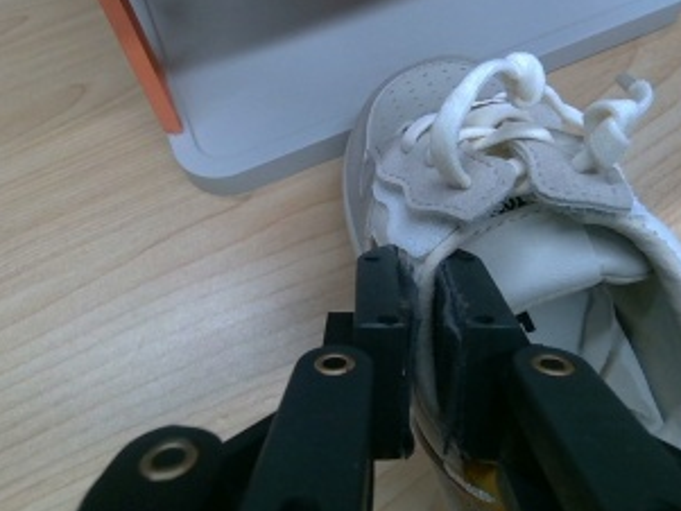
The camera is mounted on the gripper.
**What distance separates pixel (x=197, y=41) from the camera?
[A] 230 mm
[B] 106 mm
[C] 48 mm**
[A]

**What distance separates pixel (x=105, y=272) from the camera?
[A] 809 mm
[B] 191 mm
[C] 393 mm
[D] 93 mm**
[B]

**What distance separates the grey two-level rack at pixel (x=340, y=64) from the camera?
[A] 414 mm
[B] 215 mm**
[B]

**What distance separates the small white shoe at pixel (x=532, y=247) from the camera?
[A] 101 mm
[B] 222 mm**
[A]

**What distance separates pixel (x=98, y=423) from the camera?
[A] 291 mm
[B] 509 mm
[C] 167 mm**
[C]

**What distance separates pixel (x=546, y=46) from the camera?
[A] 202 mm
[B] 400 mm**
[A]

